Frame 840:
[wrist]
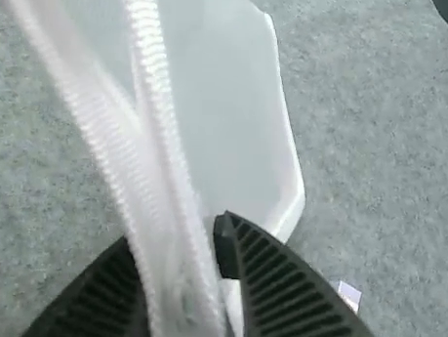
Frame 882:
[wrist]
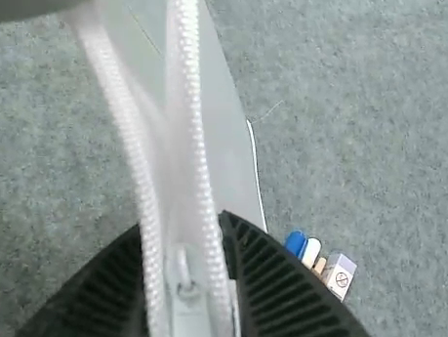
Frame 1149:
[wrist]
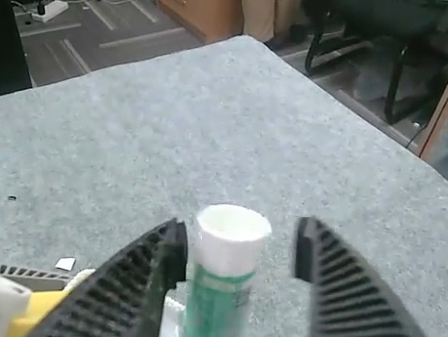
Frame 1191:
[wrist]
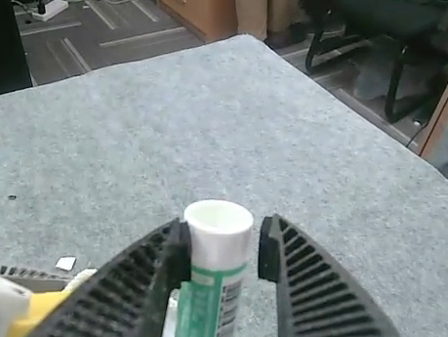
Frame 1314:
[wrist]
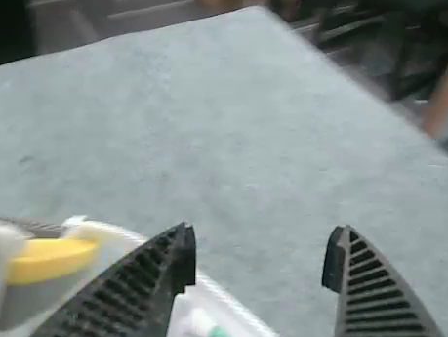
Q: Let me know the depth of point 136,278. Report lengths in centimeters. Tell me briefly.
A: The depth of point 136,278 is 10.5 cm.
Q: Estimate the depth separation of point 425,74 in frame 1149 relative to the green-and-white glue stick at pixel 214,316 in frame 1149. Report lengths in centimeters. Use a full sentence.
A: The depth gap between the green-and-white glue stick at pixel 214,316 in frame 1149 and the farther point 425,74 in frame 1149 is 161.3 cm.
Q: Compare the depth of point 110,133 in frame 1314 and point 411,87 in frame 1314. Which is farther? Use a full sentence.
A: Of point 110,133 in frame 1314 and point 411,87 in frame 1314, the one sitting further away is point 411,87 in frame 1314.
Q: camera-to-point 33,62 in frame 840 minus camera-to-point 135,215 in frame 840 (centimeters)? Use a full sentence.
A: The distance from the camera to point 33,62 in frame 840 minus the distance to point 135,215 in frame 840 comes out to 16.0 cm.
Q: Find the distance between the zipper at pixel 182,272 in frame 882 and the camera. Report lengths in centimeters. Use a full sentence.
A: From the lens, the zipper at pixel 182,272 in frame 882 is about 11.2 cm away.
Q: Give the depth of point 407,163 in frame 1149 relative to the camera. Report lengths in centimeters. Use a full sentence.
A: Measured from the camera, point 407,163 in frame 1149 is 51.5 cm away.
